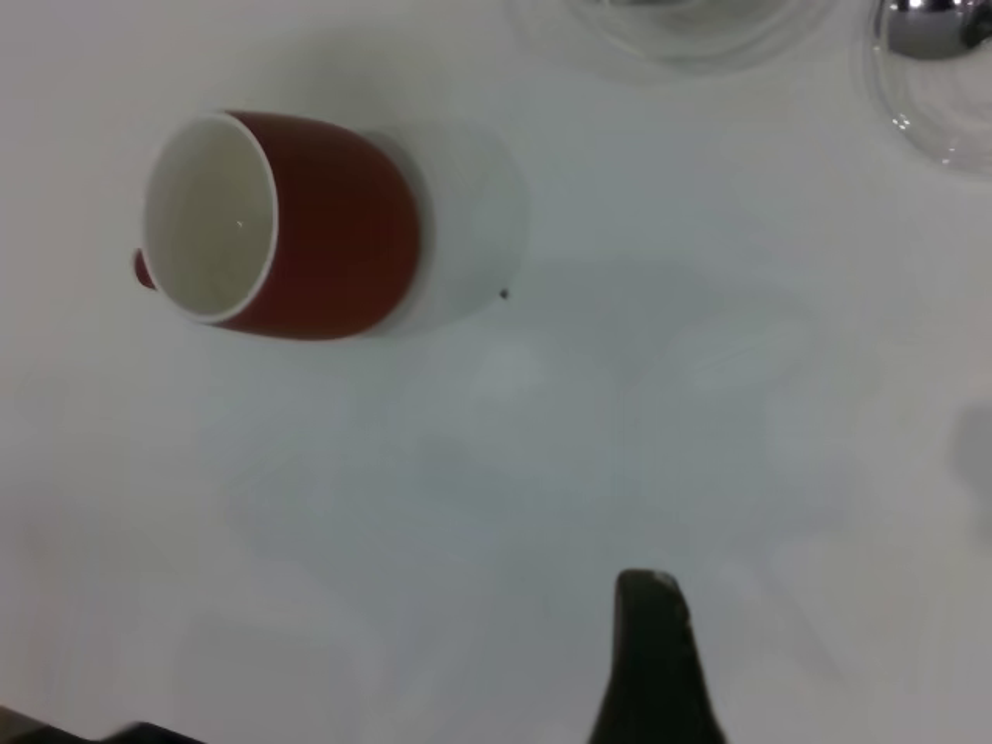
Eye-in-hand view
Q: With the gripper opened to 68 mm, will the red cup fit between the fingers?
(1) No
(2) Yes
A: 1
